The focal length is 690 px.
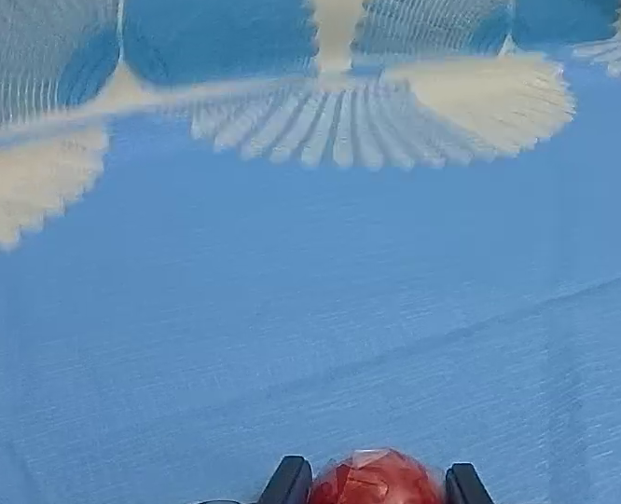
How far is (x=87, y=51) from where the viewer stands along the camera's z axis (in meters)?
0.409

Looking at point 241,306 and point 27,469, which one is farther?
point 241,306

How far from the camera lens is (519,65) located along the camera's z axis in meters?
0.467

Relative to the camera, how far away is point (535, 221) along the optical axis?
0.286 m

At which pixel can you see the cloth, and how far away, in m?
[478, 294], 0.240 m

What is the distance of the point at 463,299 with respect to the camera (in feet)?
0.784

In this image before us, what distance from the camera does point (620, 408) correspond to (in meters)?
0.186

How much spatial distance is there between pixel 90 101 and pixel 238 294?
233 mm

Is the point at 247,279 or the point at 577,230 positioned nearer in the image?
the point at 247,279

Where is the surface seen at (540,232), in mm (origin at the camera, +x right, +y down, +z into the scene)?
(94, -9, 278)

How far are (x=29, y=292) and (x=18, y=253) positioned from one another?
0.112 feet

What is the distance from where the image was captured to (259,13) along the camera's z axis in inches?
17.58

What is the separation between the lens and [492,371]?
0.672ft

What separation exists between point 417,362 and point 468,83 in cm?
28.2

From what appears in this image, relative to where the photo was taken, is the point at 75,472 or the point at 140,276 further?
the point at 140,276

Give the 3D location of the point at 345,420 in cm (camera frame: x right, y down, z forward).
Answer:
(0.9, 4.7, 19.0)

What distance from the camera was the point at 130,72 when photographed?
42.4 centimetres

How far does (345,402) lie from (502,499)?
0.179ft
